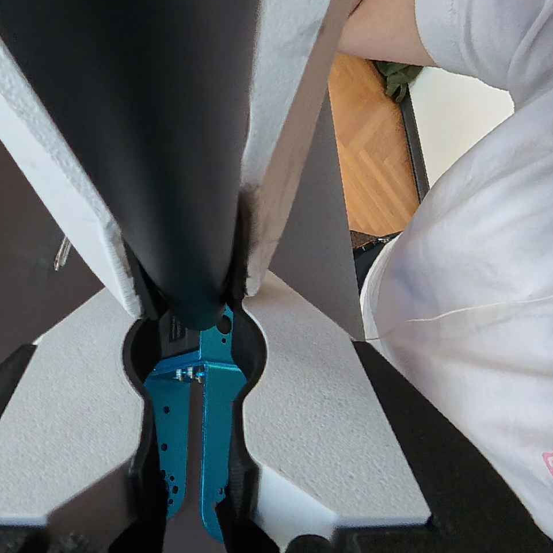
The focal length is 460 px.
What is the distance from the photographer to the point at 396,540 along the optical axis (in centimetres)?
6.3

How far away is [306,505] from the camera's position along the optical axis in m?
0.065

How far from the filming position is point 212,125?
0.173 feet

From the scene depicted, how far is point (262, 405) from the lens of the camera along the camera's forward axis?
0.081m

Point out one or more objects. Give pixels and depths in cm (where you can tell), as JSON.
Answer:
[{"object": "white T-shirt", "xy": [487, 221], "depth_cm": 35.0}, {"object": "blue metal bracket", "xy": [217, 431]}]

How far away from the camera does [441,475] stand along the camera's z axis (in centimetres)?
7.3

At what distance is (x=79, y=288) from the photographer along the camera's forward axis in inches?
7.98

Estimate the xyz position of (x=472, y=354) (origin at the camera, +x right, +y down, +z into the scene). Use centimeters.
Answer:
(13.2, 5.7, 34.9)

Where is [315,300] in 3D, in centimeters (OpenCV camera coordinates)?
(2.2, 1.7, 30.8)

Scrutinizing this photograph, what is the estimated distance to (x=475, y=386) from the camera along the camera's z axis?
1.132 ft

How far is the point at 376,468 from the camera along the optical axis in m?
0.072
